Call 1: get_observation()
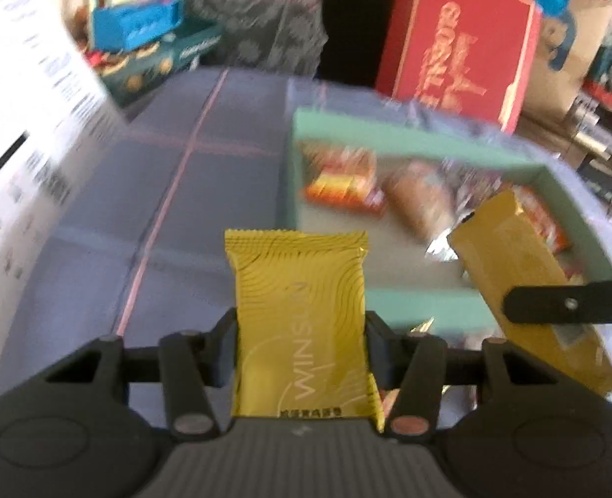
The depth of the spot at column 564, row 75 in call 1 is 69.9 cm.
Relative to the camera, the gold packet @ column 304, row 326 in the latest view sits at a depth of 13.0 cm.
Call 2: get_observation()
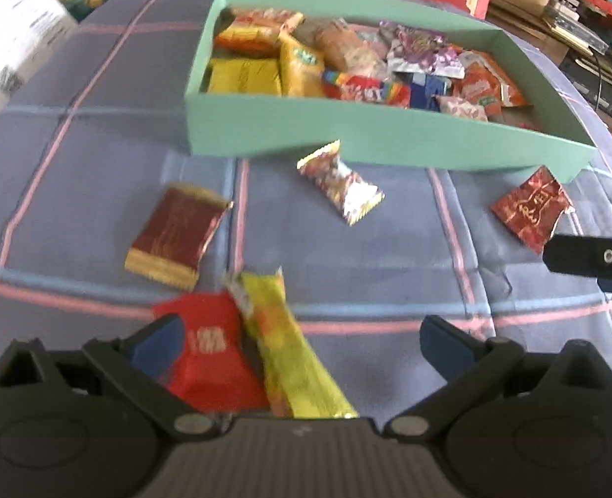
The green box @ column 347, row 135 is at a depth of 25.7 cm.
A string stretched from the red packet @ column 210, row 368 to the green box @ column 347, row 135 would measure 18.2 cm.
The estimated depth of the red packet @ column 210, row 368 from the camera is 17.1 cm.
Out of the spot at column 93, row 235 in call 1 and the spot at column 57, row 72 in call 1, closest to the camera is the spot at column 93, row 235 in call 1.
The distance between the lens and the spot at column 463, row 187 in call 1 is 40.5 cm.
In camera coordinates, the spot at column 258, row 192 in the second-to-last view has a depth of 36.8 cm.
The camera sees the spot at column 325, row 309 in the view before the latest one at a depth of 13.3 cm.
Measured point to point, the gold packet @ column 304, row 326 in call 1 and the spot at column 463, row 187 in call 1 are 34.8 cm apart.
